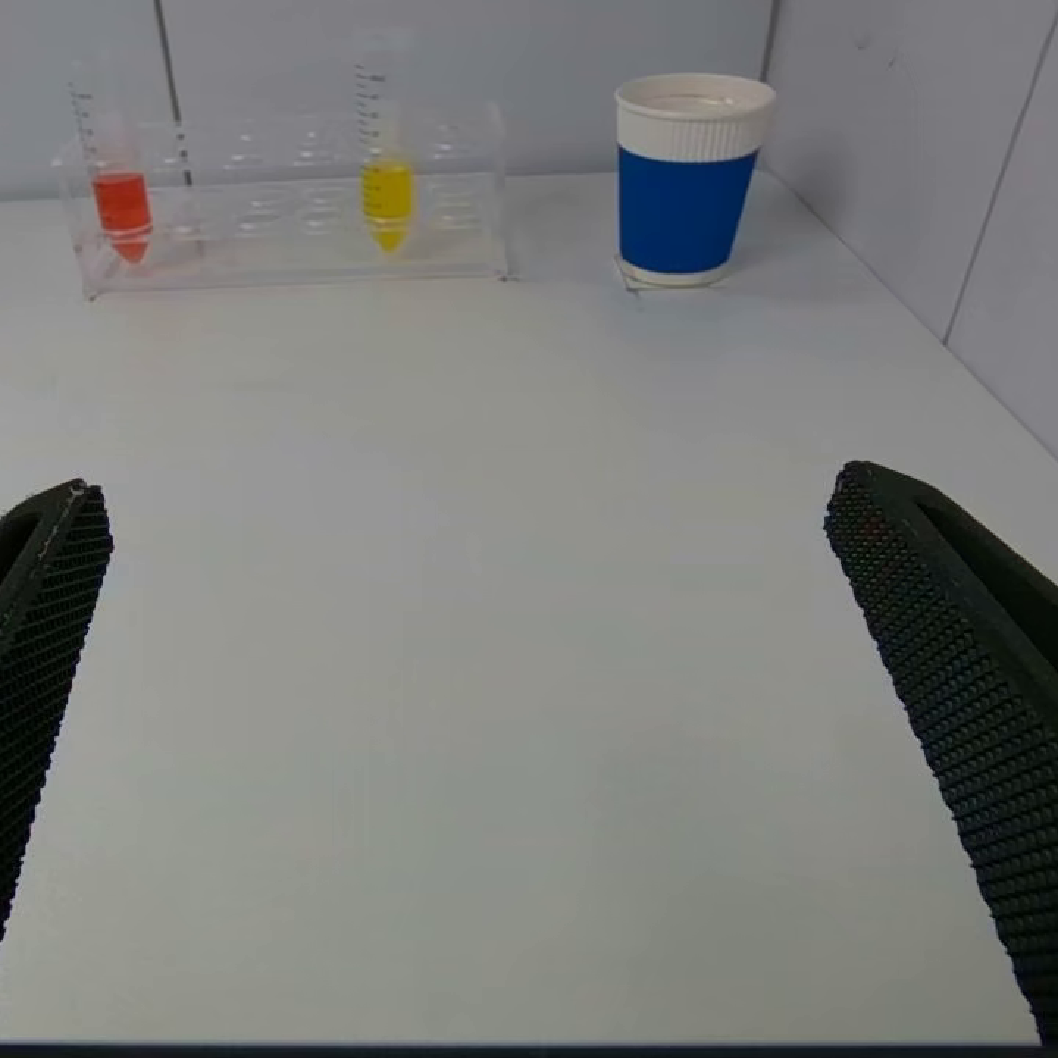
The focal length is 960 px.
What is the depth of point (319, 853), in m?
0.247
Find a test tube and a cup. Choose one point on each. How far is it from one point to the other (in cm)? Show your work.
Test tube: at (110, 149), depth ≈ 51.6 cm
Cup: at (691, 115), depth ≈ 44.2 cm
Gap in the image plane ≈ 29.2 cm
Depth gap = 51.6 - 44.2 = 7.4 cm
Distance = √(gap in the image plane² + depth gap²) = √(29.2² + 7.4²) = 30.1 cm
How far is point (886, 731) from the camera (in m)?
0.269
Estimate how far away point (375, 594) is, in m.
0.325
